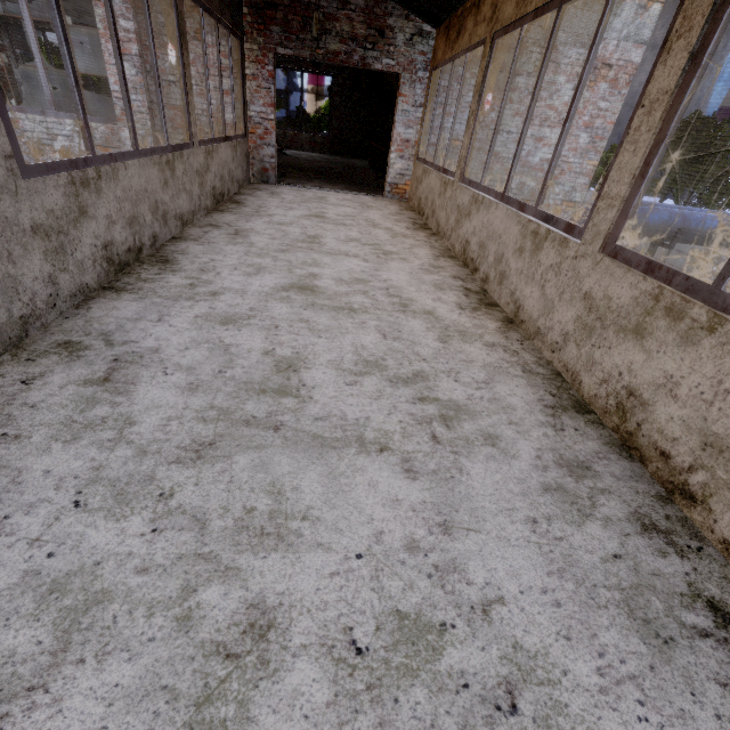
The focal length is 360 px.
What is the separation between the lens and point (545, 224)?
299cm

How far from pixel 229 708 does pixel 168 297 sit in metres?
2.65

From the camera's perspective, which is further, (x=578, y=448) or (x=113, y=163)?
(x=113, y=163)

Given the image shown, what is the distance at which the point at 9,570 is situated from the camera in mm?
1143

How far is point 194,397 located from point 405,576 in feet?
4.41

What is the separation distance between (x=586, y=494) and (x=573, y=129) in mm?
8818

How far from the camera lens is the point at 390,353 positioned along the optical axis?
2541 mm

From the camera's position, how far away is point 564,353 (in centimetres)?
257

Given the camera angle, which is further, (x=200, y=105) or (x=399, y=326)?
(x=200, y=105)

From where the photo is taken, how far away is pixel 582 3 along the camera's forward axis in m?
6.59

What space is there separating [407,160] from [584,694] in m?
8.59

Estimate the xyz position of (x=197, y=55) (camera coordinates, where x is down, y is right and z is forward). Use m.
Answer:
(-5.63, -3.04, 6.64)

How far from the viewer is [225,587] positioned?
1.18 m

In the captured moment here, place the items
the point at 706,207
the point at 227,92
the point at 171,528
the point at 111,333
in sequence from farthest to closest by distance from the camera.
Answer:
the point at 706,207, the point at 227,92, the point at 111,333, the point at 171,528

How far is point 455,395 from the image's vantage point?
2215 mm

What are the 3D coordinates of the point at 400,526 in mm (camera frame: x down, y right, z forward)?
(635, 141, 1436)

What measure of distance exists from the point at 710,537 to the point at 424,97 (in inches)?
324

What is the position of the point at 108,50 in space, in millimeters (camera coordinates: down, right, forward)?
(-5495, -4478, 6383)

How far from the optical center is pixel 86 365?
2025 mm

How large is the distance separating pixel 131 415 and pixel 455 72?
8.39 m

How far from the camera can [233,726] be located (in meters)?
0.92

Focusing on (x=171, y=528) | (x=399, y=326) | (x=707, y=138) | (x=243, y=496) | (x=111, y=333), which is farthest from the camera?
(x=707, y=138)

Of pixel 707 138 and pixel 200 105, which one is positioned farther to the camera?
pixel 707 138
